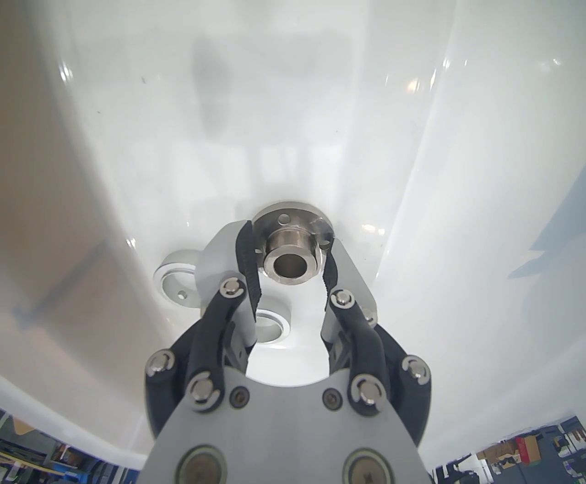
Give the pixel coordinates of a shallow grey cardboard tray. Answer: This photo doesn't show any shallow grey cardboard tray.
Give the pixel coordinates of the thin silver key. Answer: I can't see the thin silver key here.
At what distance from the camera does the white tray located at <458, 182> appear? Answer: Measured from the camera, the white tray located at <458, 182> is 0.115 m away.
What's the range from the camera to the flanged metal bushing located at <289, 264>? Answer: From the viewpoint of this photo, the flanged metal bushing located at <289, 264> is 0.123 m away.
